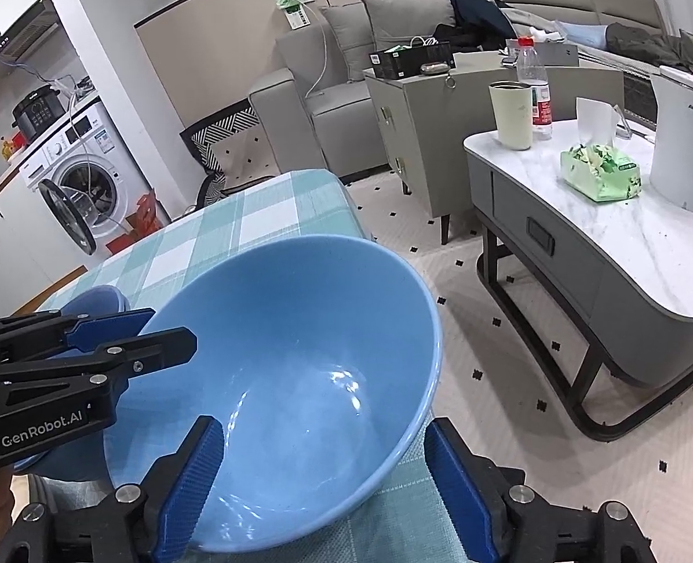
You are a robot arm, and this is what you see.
- How much distance lies between the spot at x=174, y=169 and the spot at x=391, y=298, point to point in cm?
= 176
- The spot at x=270, y=222 or the spot at x=174, y=169: which one is nearer the camera?
= spot at x=270, y=222
- The spot at x=529, y=111 or the spot at x=280, y=290: which one is nearer the camera?
= spot at x=280, y=290
- Estimate depth: the spot at x=262, y=519. Answer in cm.
= 13
